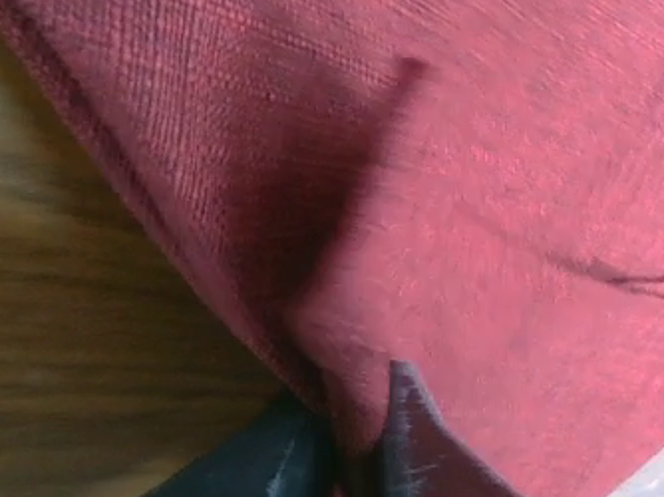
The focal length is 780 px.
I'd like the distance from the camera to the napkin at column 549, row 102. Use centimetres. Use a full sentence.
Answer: Looking through the camera, the napkin at column 549, row 102 is about 15.3 cm away.
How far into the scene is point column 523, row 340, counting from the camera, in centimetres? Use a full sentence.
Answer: Along the camera's viewing axis, point column 523, row 340 is 18.9 cm out.
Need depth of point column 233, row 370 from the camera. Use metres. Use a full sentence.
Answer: The camera sees point column 233, row 370 at a depth of 0.145 m.
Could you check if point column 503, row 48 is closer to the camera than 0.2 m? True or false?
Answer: true
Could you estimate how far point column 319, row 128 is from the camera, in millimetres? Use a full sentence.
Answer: From where the picture was taken, point column 319, row 128 is about 121 mm away.
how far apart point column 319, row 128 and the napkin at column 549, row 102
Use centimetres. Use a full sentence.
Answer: The estimated distance from the napkin at column 549, row 102 to point column 319, row 128 is 5.7 cm.
